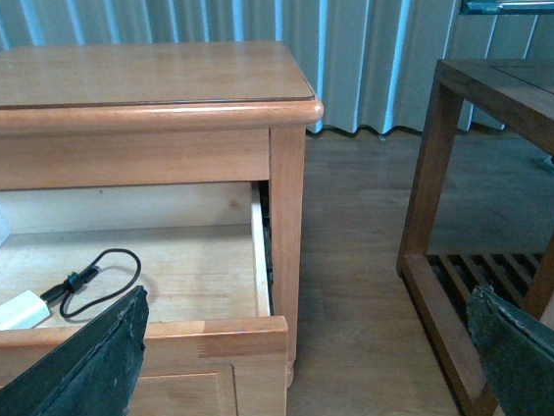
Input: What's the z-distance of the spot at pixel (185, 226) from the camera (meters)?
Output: 0.538 m
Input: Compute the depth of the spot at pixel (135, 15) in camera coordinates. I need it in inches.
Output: 52.3 in
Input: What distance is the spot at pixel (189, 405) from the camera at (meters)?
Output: 0.294 m
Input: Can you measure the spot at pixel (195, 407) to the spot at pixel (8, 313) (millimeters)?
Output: 227 mm
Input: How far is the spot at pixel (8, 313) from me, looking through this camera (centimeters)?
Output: 38.0 cm
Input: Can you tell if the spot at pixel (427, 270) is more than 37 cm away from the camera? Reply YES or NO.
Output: YES
